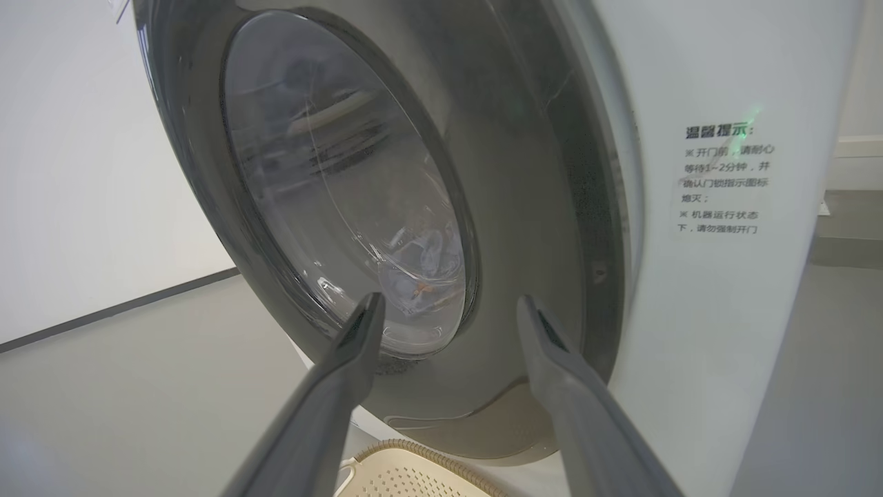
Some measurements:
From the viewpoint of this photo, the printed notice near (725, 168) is 5 in away.
